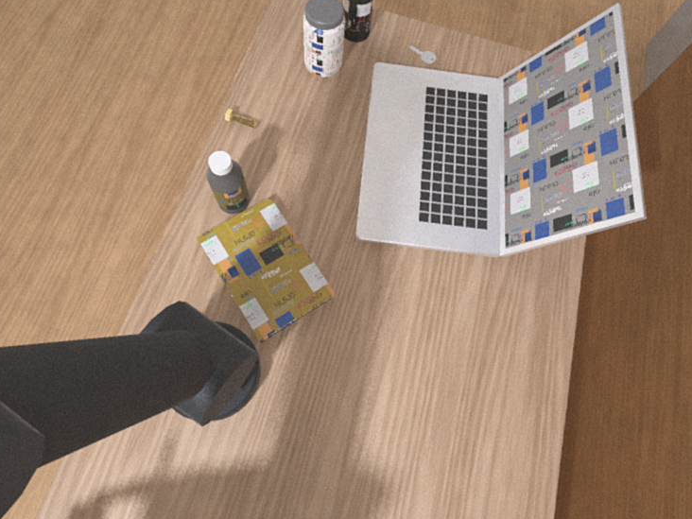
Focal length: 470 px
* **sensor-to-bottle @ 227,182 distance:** 664 mm
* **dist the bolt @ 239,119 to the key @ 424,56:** 363 mm
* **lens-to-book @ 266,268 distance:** 703 mm
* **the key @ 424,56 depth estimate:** 871 mm
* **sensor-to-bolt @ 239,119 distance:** 790 mm
